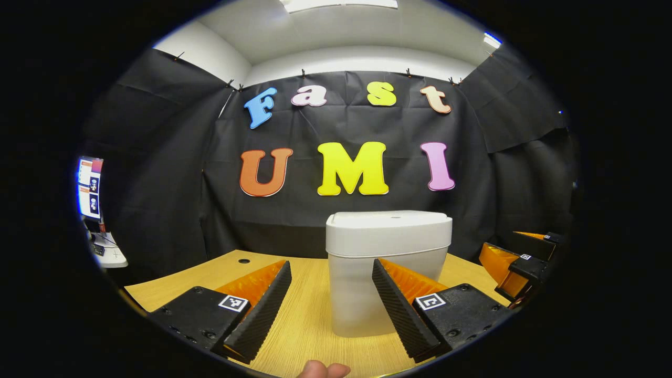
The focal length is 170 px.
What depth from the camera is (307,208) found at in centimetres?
76.4

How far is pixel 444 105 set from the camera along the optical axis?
735mm

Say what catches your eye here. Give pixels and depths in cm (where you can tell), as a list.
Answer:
- white garbage bin (357,280): 19.6 cm
- monitor (89,188)
- wooden desk (310,315): 27.3 cm

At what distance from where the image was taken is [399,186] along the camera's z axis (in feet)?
2.406

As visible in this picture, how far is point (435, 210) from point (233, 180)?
1.047 metres

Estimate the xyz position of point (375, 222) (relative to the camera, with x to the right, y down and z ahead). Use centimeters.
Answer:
(5.1, 4.2, 19.9)

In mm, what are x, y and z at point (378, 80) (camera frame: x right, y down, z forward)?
(289, -830, 834)

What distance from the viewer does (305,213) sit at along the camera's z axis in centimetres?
76.0

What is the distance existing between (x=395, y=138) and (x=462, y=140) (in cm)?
42.9

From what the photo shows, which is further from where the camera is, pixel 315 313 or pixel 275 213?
pixel 275 213

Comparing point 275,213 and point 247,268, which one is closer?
point 247,268

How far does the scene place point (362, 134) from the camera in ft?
2.602

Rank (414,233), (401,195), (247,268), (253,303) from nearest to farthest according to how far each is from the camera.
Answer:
(253,303), (414,233), (247,268), (401,195)

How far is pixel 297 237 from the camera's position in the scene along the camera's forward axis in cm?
74.5

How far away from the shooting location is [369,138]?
785 mm

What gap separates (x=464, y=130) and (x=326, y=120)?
0.826m

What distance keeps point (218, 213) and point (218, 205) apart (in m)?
0.054

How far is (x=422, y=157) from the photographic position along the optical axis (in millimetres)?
736
